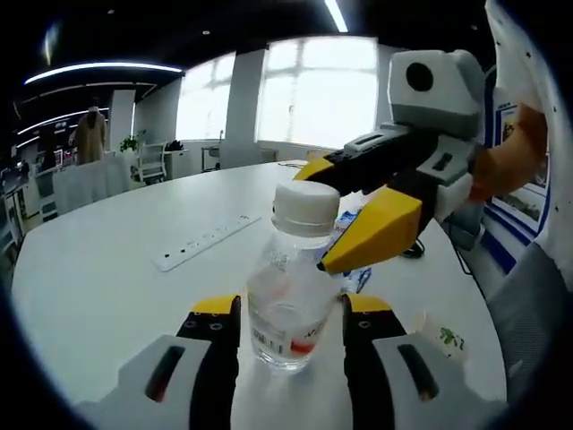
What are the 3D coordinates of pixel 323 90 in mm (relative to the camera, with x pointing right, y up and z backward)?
(436, 1671, -2155)

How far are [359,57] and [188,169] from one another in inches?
131.02

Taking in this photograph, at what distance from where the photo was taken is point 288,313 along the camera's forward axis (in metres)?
0.090

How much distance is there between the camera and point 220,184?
0.765 meters

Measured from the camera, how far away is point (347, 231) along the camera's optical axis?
7.4cm

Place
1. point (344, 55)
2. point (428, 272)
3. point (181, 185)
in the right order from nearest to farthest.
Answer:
point (428, 272)
point (181, 185)
point (344, 55)

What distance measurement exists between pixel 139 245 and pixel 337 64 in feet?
9.306

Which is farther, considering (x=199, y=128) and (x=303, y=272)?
(x=199, y=128)

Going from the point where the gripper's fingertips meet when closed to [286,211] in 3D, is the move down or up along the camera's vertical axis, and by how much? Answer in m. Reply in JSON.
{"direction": "up", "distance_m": 0.051}

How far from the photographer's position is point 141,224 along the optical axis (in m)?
0.360

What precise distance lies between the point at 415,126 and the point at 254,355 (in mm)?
260

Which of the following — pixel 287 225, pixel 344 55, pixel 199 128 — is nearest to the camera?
pixel 287 225

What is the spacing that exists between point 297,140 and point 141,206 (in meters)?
2.381

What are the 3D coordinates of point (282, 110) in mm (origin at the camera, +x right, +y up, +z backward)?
(-136, 1501, -2488)

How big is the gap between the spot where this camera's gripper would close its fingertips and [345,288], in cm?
16.1

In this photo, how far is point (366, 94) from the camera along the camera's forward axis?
6.374 ft

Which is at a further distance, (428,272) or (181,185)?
(181,185)

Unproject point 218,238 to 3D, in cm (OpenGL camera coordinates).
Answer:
(-15.0, -5.3, -36.2)

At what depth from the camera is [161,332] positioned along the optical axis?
0.145m

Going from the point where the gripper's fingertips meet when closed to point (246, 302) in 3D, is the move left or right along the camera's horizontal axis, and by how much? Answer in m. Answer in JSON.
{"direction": "left", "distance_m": 0.057}

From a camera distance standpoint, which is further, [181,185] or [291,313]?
[181,185]

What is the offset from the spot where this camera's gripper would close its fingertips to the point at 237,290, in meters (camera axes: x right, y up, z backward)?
(-0.073, -0.059, -0.116)

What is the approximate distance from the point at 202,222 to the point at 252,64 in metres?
3.191

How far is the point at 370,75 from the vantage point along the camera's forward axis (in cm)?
182.1

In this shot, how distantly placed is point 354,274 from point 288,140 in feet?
8.456

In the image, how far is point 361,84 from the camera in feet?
6.309

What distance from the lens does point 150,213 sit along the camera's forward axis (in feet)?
1.387
